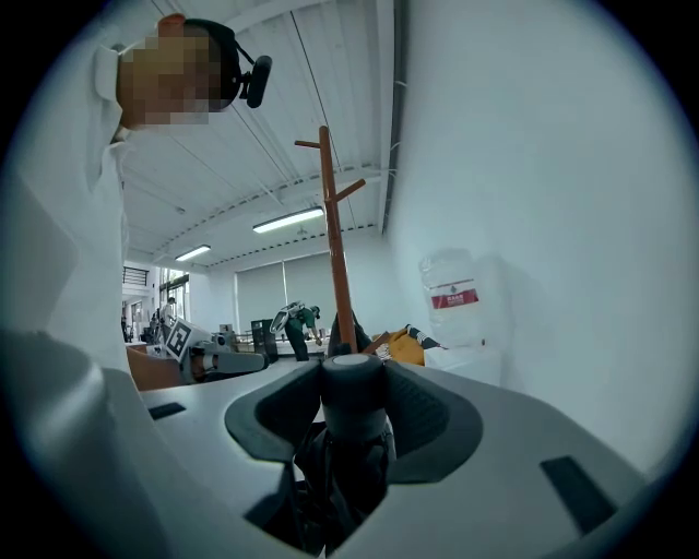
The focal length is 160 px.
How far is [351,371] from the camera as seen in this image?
9.4 cm

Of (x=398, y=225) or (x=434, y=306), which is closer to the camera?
(x=434, y=306)

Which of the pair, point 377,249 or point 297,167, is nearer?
point 297,167

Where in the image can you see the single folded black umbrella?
(341,480)

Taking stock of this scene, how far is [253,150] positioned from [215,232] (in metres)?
2.190

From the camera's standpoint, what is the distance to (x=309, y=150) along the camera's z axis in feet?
5.350

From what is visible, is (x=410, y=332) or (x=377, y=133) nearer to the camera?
(x=377, y=133)

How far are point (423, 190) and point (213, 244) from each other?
4335 mm

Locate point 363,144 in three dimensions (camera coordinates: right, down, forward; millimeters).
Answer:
(140, -1613, 1658)

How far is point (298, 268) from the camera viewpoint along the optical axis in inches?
160.55

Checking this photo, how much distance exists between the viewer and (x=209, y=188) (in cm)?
171.2

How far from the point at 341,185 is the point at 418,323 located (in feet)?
7.300

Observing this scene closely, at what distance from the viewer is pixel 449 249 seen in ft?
2.195

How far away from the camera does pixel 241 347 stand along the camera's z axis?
12.616ft

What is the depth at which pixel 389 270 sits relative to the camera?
3731mm

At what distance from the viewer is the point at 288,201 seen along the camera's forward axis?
2.221 meters

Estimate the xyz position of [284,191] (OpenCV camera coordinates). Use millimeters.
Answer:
(-974, -1273, 2143)

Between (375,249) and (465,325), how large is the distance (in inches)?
131.82
